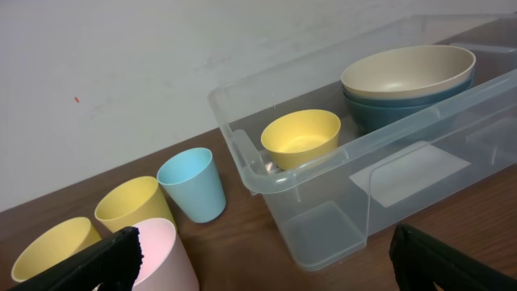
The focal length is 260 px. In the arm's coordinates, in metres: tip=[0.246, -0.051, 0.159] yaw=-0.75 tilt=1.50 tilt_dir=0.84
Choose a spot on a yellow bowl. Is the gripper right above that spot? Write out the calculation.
Yellow bowl: at (299, 137)
Spot straight below the gripper: below the image
Offset right in the image ≈ 0.029 m
Offset up in the image ≈ 0.328 m
Image right, in the arm's axes = (cos(yaw), sin(yaw)) = (cos(-0.75), sin(-0.75)) = (0.732, -0.682)
Image up, in the arm's axes = (-sin(yaw), cos(yaw)) = (0.682, 0.732)
Move = offset right × image right + offset up × image up = 0.029 × (0.732, -0.682) + 0.328 × (0.682, 0.732) = (0.245, 0.220) m
New position = tip + move = (0.246, -0.051) + (0.245, 0.220) = (0.491, 0.169) m
Length of the move = √(0.245² + 0.220²) = 0.329 m
Lined up (within 0.02 m)? 0.329 ≥ 0.02, so no
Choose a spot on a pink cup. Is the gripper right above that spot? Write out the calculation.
Pink cup: at (167, 274)
Spot straight below the gripper: below the image
Offset right in the image ≈ -0.107 m
Offset up in the image ≈ 0.069 m
Image right, in the arm's axes = (cos(yaw), sin(yaw)) = (cos(-0.75), sin(-0.75)) = (0.732, -0.682)
Image up, in the arm's axes = (-sin(yaw), cos(yaw)) = (0.682, 0.732)
Move = offset right × image right + offset up × image up = -0.107 × (0.732, -0.682) + 0.069 × (0.682, 0.732) = (-0.031, 0.123) m
New position = tip + move = (0.246, -0.051) + (-0.031, 0.123) = (0.215, 0.072) m
Length of the move = √((-0.031)² + 0.123²) = 0.127 m
Lined up (within 0.02 m)? 0.127 ≥ 0.02, so no
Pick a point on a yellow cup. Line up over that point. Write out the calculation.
Yellow cup: at (73, 235)
Spot straight below the gripper: below the image
Offset right in the image ≈ -0.257 m
Offset up in the image ≈ 0.145 m
Image right, in the arm's axes = (cos(yaw), sin(yaw)) = (cos(-0.75), sin(-0.75)) = (0.732, -0.682)
Image up, in the arm's axes = (-sin(yaw), cos(yaw)) = (0.682, 0.732)
Move = offset right × image right + offset up × image up = -0.257 × (0.732, -0.682) + 0.145 × (0.682, 0.732) = (-0.089, 0.281) m
New position = tip + move = (0.246, -0.051) + (-0.089, 0.281) = (0.157, 0.230) m
Length of the move = √((-0.089)² + 0.281²) = 0.295 m
Lined up before the move (within 0.02 m)? 0.295 ≥ 0.02, so no
